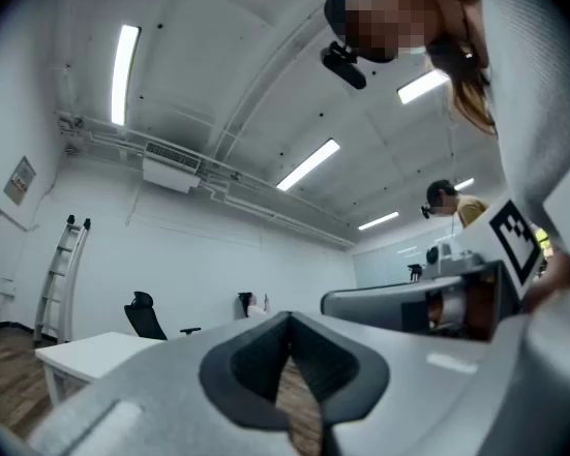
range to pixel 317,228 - 4.28 m
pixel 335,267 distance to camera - 4.72 m
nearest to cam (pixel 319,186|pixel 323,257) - pixel 319,186
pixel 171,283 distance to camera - 1.94 m
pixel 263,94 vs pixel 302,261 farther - pixel 302,261
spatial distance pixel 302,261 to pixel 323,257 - 0.90 m
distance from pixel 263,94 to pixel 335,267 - 4.66 m
